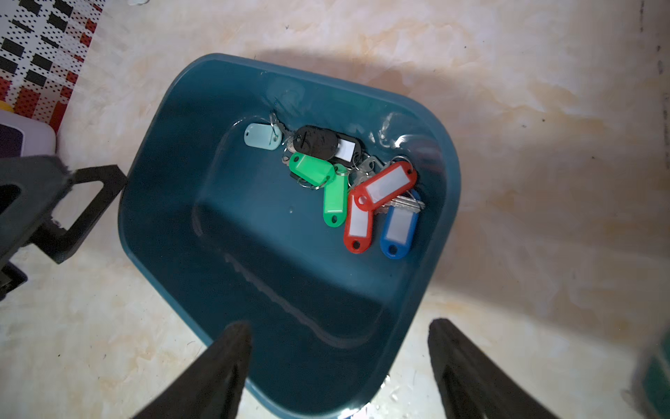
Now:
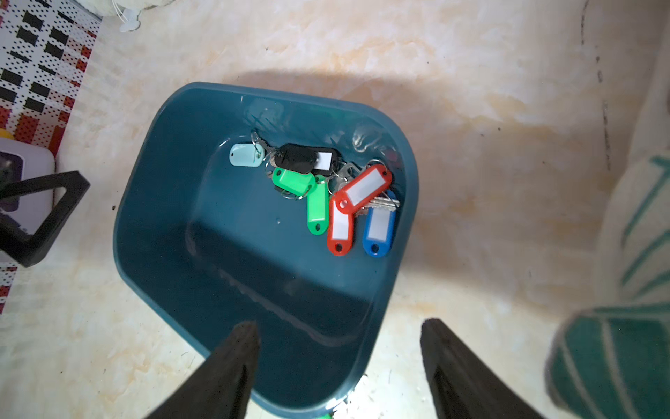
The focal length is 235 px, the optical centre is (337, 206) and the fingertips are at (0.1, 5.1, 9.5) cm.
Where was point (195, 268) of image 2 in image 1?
[200, 250]
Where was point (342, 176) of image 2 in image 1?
[363, 170]
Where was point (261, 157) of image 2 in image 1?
[278, 140]
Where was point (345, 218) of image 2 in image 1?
[364, 214]
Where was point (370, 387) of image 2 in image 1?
[392, 387]
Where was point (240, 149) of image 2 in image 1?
[256, 130]
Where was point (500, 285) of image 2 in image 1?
[540, 286]
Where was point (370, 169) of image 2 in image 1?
[394, 165]
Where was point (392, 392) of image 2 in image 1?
[416, 394]
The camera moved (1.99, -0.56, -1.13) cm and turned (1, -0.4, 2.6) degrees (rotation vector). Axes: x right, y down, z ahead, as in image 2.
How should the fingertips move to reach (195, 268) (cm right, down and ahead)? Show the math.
Match in image 1: (200, 250)
Lens distortion: small
Without the rotation = (200, 250) rotated by (-1, 0.4, -2.6) degrees = (204, 260)
Disparity in x = 204 - 195 = 9 px, too small to triangulate
Depth ≈ 23.6 cm
Right of the camera ≈ -14.3 cm
Down from the camera ≈ 5.9 cm
From the fingertips = (right, down, depth) - fingertips = (-14.3, 5.9, 23.6) - (0.1, 5.1, 9.5) = (-14.4, 0.8, 14.1) cm
Between the fingers? no
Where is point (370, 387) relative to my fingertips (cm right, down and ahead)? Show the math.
Match in image 1: (392, 387)
Lens distortion: small
Without the rotation = (392, 387) rotated by (-1, 0.4, -2.6) degrees = (403, 391)
Disparity in x = 403 - 370 = 33 px
Pixels from centre = 403 - 337 = 66 px
Depth = (focal length * move right - pixels from centre * move ahead) / disparity = (235 * 1.99 - 66 * (-1.13)) / 33 = (467.65 - (-74.58)) / 33 = 542.23 / 33 = 16.4 cm
Right of the camera ≈ 2.3 cm
Down from the camera ≈ 11.8 cm
From the fingertips = (right, down, depth) - fingertips = (2.3, 11.8, 16.4) - (0.1, 5.1, 9.5) = (2.2, 6.7, 6.9) cm
Between the fingers? no
